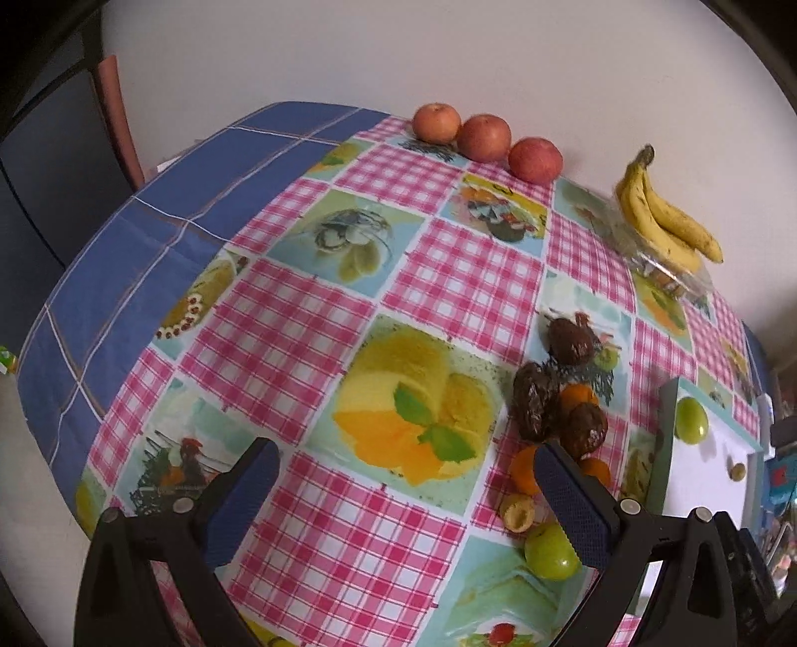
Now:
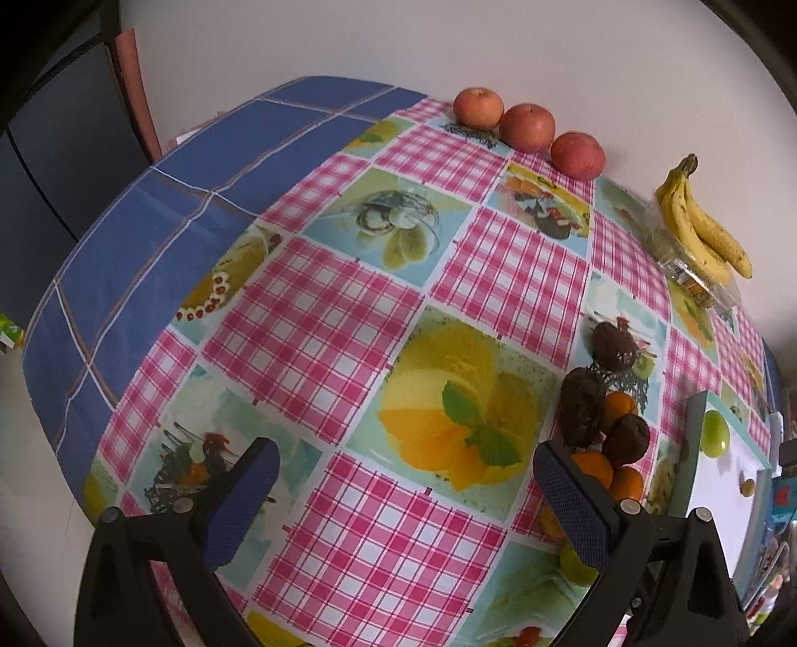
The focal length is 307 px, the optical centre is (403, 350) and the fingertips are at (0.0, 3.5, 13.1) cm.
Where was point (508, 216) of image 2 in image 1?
[460, 224]
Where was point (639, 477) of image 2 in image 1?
[606, 468]
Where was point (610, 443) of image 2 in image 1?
[566, 434]
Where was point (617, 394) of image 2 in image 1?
[576, 387]
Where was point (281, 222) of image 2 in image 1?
[247, 245]
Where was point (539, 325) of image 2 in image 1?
[491, 326]
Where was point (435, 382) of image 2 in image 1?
[386, 384]
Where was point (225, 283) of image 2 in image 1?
[198, 303]
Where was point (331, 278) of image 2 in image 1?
[291, 295]
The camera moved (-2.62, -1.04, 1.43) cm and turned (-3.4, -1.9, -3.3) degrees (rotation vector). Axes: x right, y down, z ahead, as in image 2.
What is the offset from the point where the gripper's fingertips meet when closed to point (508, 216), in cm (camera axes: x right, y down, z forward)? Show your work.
Match in image 1: (460, 224)
Lens distortion: too large to triangulate
Depth: about 26.5 cm
Right of the camera: about 10.2 cm
Down from the camera: about -13.0 cm
Offset = (right, down, depth) - fingertips = (10.2, -13.0, 26.5) - (0.0, 3.5, 13.1) = (10.2, -16.5, 13.4) cm
Is that point where the fingertips would close? no
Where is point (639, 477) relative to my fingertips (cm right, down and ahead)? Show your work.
Match in image 1: (606, 468)
Lens distortion: too large to triangulate
Depth: about 15.6 cm
Right of the camera: about 16.9 cm
Down from the camera: about 9.1 cm
Offset = (right, down, depth) - fingertips = (16.9, 9.1, 15.6) - (0.0, 3.5, 13.1) = (16.9, 5.6, 2.5) cm
Is that point where the fingertips would close? no
